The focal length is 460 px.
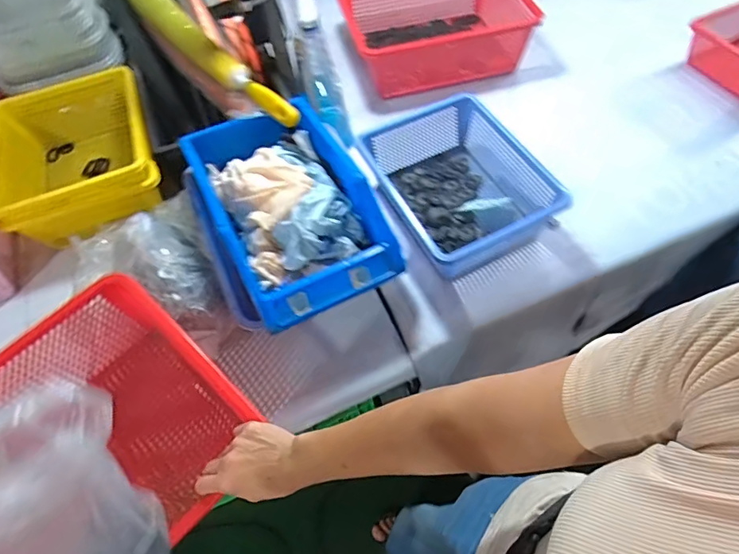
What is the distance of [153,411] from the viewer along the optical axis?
2.153 ft

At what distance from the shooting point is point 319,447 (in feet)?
1.470

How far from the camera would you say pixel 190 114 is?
90.4 centimetres

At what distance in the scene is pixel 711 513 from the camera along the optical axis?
165 millimetres

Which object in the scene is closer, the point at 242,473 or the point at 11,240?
the point at 242,473

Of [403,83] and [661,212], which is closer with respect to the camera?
[661,212]

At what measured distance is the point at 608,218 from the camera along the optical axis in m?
0.776

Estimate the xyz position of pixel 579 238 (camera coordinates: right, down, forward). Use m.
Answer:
(0.366, -0.066, 0.758)

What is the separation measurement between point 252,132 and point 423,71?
463mm

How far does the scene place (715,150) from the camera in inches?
32.17

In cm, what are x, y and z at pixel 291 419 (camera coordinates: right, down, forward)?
(-10.8, 20.2, 66.1)

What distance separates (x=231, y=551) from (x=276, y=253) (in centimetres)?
90.3

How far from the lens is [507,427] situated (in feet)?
1.049

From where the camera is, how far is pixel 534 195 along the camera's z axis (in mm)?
753

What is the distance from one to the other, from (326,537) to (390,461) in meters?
0.926

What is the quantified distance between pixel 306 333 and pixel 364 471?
1.003ft

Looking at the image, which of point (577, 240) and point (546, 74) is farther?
point (546, 74)

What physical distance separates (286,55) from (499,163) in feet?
1.489

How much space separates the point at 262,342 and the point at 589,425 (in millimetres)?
536

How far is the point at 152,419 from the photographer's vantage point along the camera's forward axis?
0.651 m

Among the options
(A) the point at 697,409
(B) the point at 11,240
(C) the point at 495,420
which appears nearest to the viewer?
(A) the point at 697,409

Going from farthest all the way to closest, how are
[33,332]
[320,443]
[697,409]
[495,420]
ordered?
[33,332], [320,443], [495,420], [697,409]

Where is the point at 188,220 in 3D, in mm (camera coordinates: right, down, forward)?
(-280, -89, 750)
